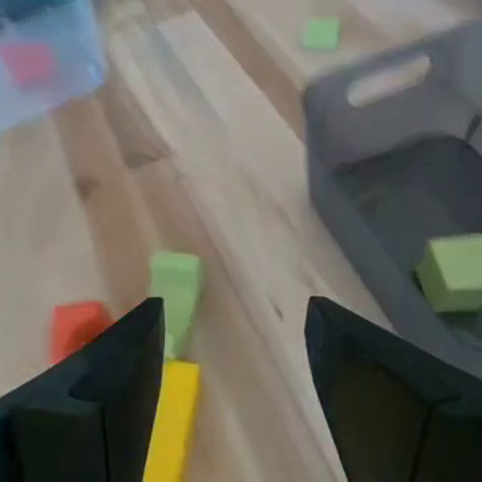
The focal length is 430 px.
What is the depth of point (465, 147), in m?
0.303
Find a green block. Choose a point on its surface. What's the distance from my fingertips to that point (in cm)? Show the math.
Where the fingertips would meet: pixel (236, 316), depth ≈ 10.9 cm
Green block: pixel (174, 285), depth ≈ 26.0 cm
Forward = object depth - fingertip depth = 26.0 - 10.9 = 15.1 cm
Right of the fingertips ≈ -2.2 cm
Down from the fingertips ≈ 0.7 cm
Distance = √(forward² + right² + down²) = √(15.1² + (-2.2)² + 0.7²) = 15.3 cm
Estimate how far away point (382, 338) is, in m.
0.080
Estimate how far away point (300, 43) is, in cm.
39.5
